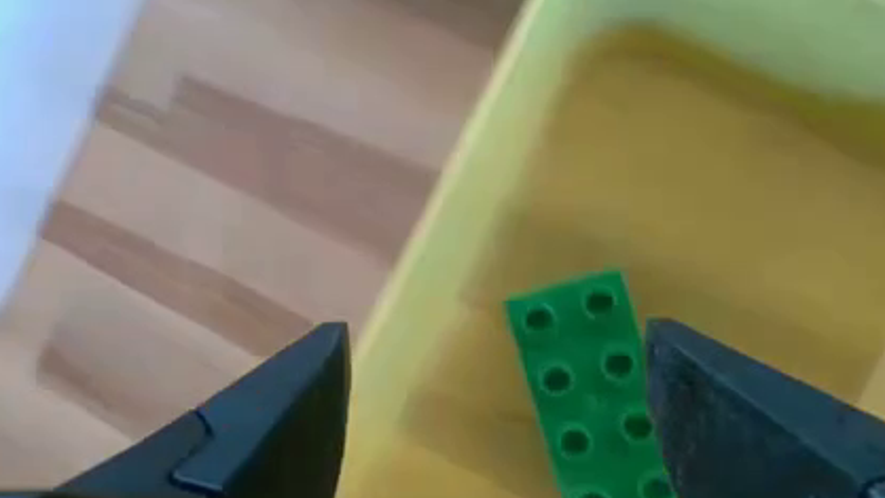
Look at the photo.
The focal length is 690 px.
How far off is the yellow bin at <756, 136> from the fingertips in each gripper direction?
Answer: right: 3 inches, then up: 0 inches, then forward: 4 inches
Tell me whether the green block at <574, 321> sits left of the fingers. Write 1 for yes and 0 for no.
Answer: 0
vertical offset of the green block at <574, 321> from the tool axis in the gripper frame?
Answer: down: 1 inch
